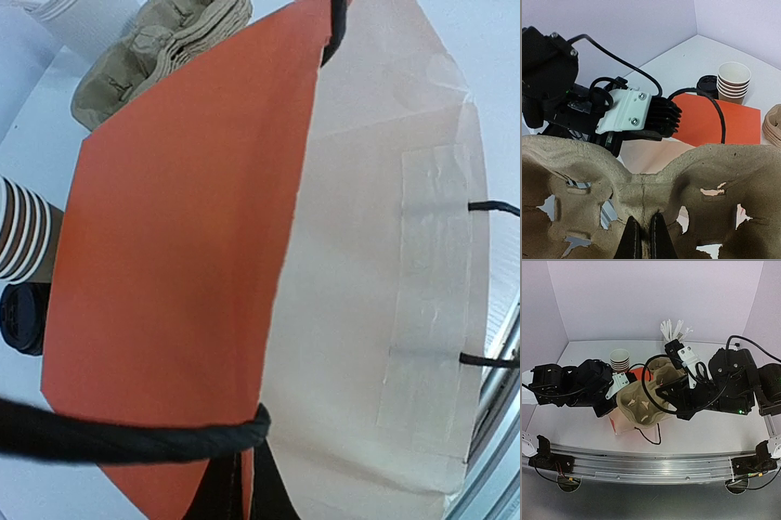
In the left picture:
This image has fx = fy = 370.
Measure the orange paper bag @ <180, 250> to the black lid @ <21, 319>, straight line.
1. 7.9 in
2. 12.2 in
2.

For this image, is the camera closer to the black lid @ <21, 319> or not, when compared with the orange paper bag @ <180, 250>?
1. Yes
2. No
2.

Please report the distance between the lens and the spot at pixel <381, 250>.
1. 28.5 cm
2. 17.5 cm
1.

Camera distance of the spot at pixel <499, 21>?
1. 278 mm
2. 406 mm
1.

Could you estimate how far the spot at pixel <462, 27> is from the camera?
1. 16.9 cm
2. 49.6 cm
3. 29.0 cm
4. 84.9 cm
3.

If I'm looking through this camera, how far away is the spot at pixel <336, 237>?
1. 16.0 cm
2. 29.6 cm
2.

